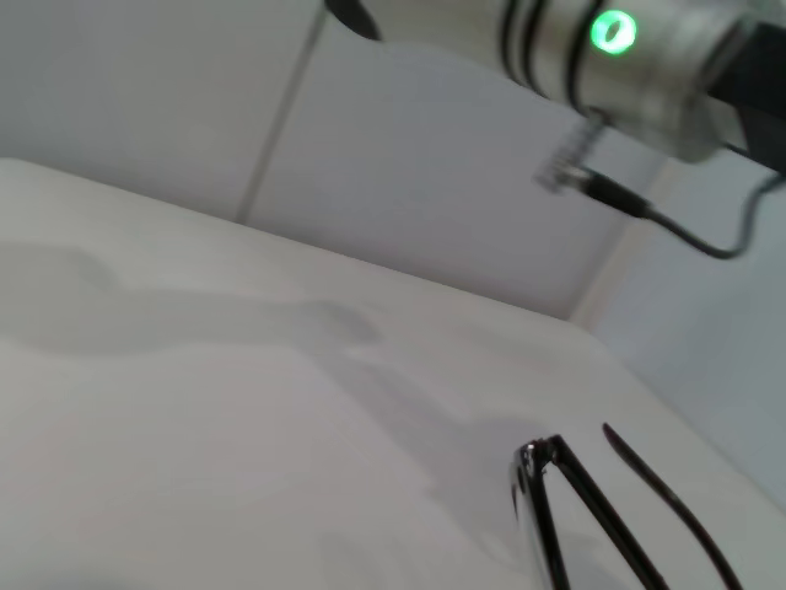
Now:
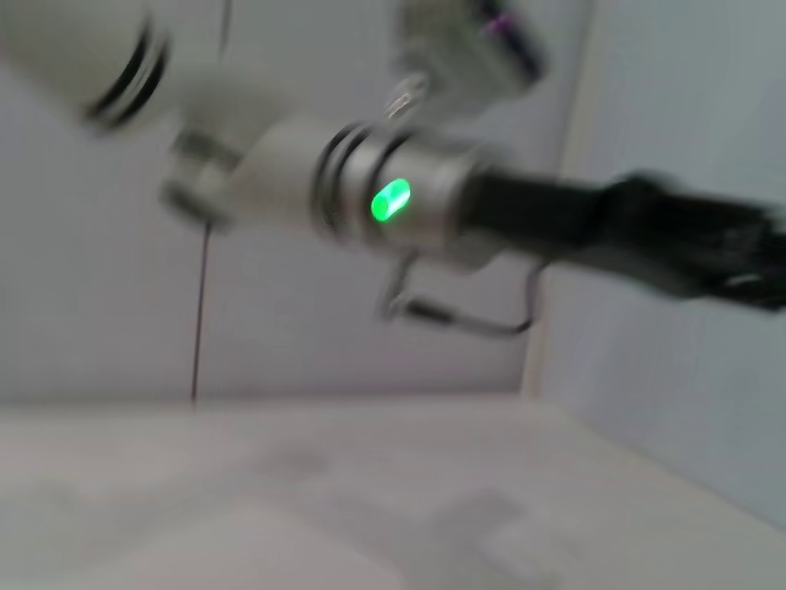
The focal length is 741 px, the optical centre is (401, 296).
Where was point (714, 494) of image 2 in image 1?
[744, 480]
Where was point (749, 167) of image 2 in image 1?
out of view
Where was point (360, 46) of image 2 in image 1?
out of view
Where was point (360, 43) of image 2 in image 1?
out of view
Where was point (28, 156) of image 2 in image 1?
out of view
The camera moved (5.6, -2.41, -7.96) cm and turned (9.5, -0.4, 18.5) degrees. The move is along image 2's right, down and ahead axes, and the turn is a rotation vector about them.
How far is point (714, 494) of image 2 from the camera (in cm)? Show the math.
Match in image 1: (744, 480)
Lens distortion: small
With the camera's turn undone = (744, 480) rotated by (-9.5, 0.4, -18.5) degrees = (828, 487)
Parallax in x = 828 - 714 = 114 px
Pixels from centre = 828 - 401 = 427 px
Depth = (focal length * move right - pixels from centre * move ahead) / parallax = (741 * 5.6 - 427 * (-7.96)) / 114 = (4149.6 - (-3398.92)) / 114 = 7548.52 / 114 = 66.2 cm
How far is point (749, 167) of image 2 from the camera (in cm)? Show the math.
Match in image 1: out of view, so can't triangulate
Depth ≈ 61.7 cm
